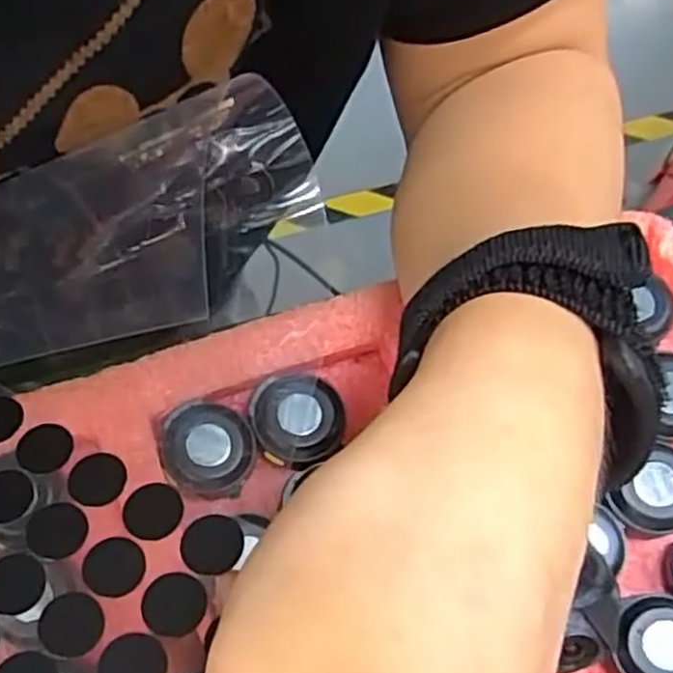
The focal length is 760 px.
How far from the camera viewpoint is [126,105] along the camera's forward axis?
0.637 ft

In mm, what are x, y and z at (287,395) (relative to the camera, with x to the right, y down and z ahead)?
(-17, 20, 238)

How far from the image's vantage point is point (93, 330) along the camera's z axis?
12.38 inches

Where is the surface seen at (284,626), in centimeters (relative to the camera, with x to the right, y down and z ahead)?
(-0.8, 4.3, 10.6)

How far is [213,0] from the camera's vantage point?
0.189m

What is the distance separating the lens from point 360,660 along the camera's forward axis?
0.335ft

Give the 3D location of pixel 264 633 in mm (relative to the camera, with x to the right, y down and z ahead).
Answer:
(-11, 44, 107)

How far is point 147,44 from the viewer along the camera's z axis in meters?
0.185

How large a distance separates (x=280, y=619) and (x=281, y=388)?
0.442 ft

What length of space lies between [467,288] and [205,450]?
10.2cm

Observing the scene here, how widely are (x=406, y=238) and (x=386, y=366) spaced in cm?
4.2

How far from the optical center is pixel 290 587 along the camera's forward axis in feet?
0.360

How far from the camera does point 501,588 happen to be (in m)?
0.113

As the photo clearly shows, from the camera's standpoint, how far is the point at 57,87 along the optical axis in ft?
0.589

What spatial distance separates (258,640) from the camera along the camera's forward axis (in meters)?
0.107
